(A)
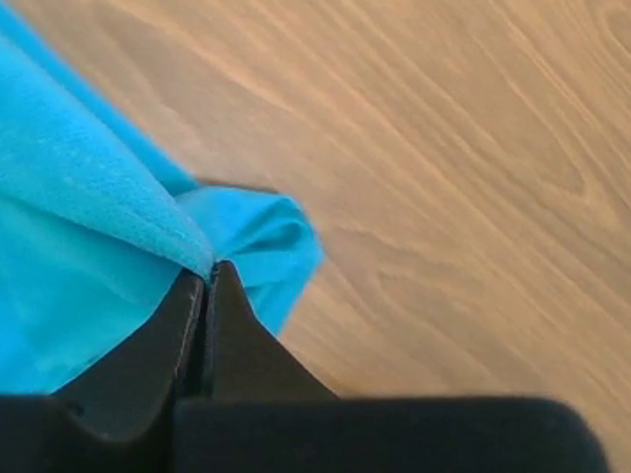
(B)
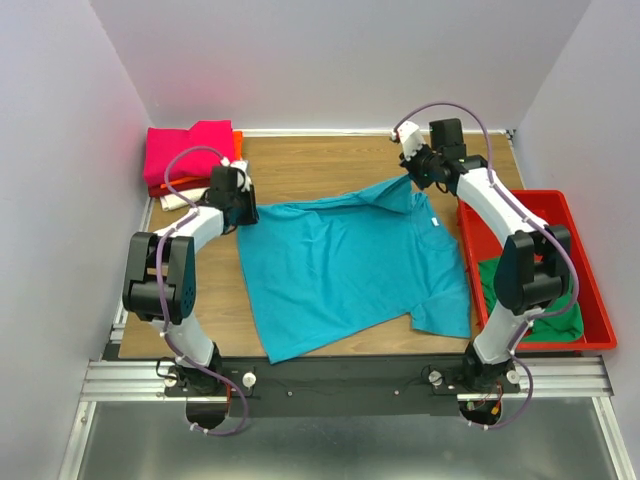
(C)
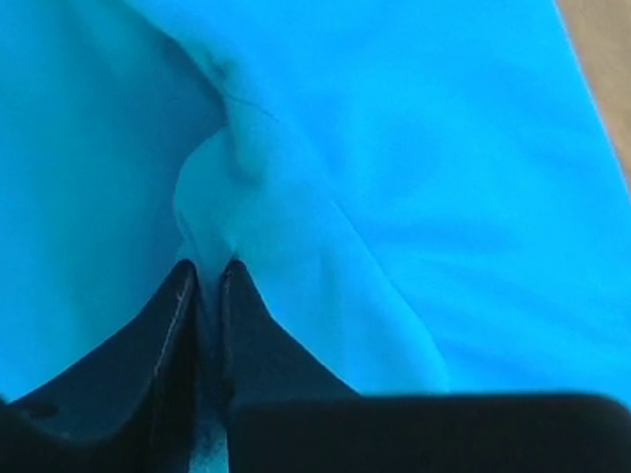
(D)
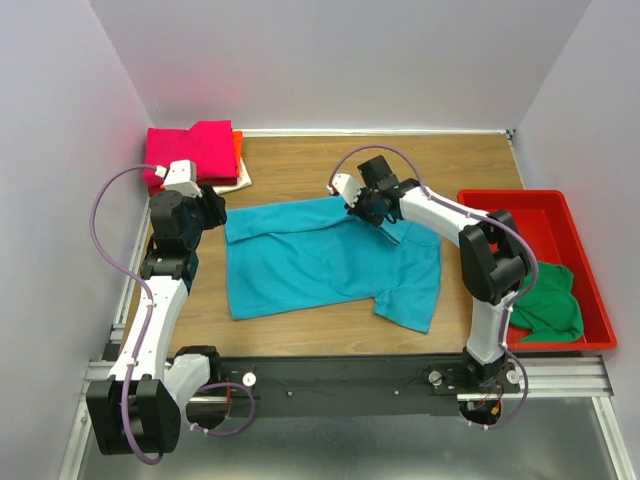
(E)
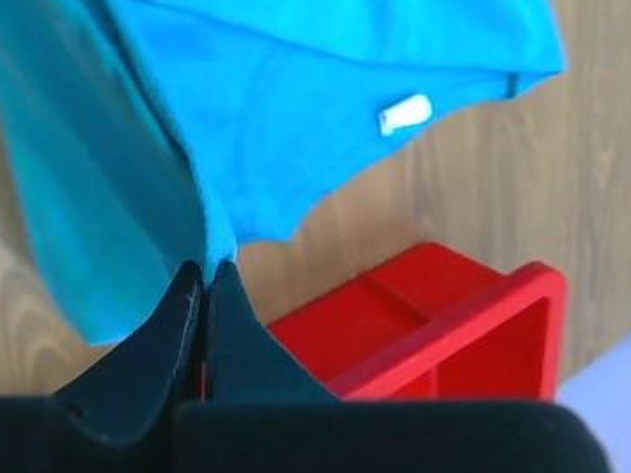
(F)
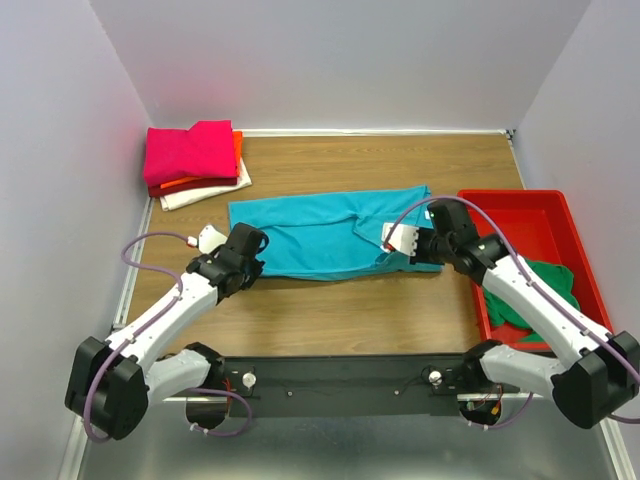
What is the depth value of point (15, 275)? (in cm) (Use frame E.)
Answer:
~26.2 cm
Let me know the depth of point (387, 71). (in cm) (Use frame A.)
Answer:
~31.6 cm
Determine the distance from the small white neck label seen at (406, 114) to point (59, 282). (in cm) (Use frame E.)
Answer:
~18.3 cm
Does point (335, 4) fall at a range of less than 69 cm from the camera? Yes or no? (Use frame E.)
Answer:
yes
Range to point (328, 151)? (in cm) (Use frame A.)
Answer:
~31.1 cm
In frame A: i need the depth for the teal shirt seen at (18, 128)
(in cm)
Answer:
~22.9 cm
